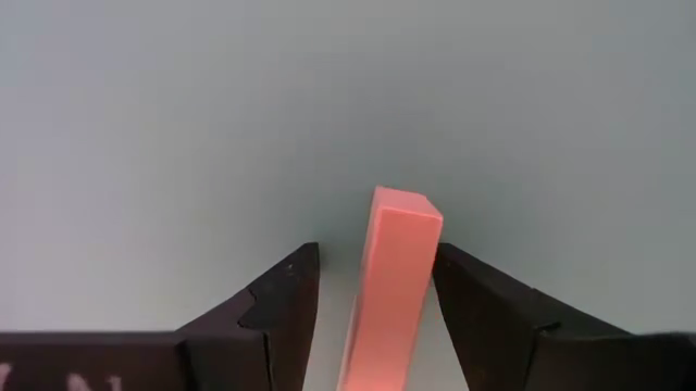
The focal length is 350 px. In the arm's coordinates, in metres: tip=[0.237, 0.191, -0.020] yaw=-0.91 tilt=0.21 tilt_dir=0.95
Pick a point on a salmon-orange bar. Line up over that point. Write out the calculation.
Salmon-orange bar: pixel (393, 285)
Where the gripper would land: (383, 260)
Gap right in the image: about 0.001 m
Gap up in the image: about 0.003 m
Image right, in the arm's axes = (cos(yaw), sin(yaw)) = (cos(-0.91), sin(-0.91)) = (0.614, -0.790)
Image up, in the arm's axes = (-sin(yaw), cos(yaw)) = (0.790, 0.614)
Move = gap right * image right + gap up * image up = 0.001 * (0.614, -0.790) + 0.003 * (0.790, 0.614) = (0.003, 0.001) m
Goal = tip + move = (0.237, 0.191) + (0.003, 0.001) = (0.240, 0.192) m
Distance to move = sqrt(0.003^2 + 0.001^2) = 0.003 m
Lined up before moving (within 0.02 m)? 0.003 < 0.02, so yes
